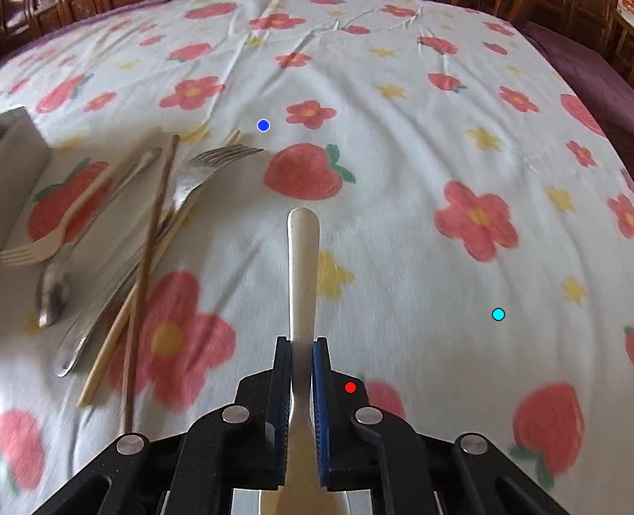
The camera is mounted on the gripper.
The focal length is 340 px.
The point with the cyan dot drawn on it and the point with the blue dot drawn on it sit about 19 cm from each other.
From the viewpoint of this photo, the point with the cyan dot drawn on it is 15 cm away.
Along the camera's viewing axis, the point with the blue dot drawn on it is 22 cm out.
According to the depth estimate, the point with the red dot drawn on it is 10 cm from the camera.
